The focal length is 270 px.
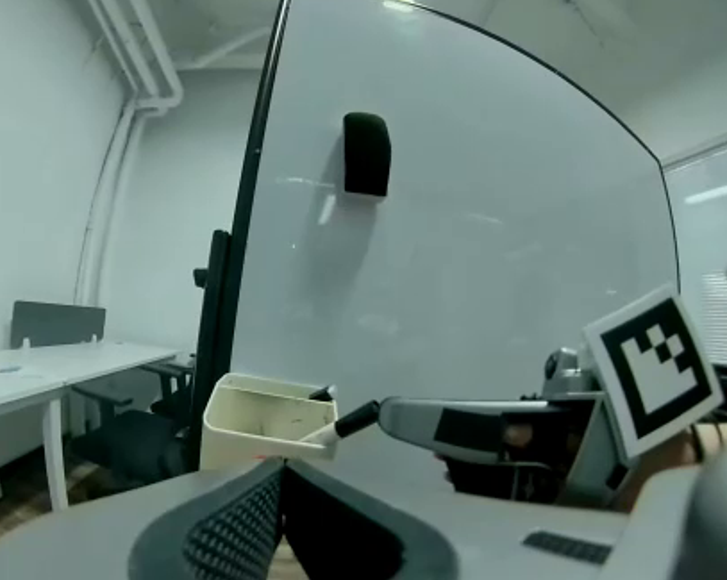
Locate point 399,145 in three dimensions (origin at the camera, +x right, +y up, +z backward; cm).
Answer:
(5.6, 19.7, -36.7)

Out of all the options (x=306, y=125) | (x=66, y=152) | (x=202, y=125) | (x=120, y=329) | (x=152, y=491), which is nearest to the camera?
(x=152, y=491)

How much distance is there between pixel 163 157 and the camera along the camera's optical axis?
1684 millimetres

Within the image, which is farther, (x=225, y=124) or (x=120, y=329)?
(x=225, y=124)

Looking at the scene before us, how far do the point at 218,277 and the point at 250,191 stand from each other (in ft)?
0.38

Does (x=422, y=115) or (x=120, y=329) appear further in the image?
(x=120, y=329)

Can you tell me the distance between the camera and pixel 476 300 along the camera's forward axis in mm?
371

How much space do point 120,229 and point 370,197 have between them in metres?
2.22

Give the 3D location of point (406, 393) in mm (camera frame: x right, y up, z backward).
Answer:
(57, -127, -330)

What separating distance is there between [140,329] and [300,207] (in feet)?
6.46

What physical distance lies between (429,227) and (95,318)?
6.761ft

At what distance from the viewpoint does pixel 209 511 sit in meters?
0.04

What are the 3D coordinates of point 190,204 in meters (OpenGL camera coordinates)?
(-1.232, 0.686, -1.700)

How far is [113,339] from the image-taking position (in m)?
1.41

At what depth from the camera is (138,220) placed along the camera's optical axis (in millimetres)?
1583

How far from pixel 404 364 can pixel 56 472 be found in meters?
1.27

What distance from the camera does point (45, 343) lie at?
0.77 metres

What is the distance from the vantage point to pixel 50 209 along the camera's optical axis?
89.7 cm

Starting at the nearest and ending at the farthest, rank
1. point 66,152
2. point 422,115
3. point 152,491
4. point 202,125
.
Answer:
point 152,491, point 422,115, point 66,152, point 202,125

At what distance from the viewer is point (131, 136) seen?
1554 mm

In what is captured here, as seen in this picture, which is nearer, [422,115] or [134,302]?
[422,115]

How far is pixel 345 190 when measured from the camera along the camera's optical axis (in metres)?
0.31

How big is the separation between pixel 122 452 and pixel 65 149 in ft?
6.01
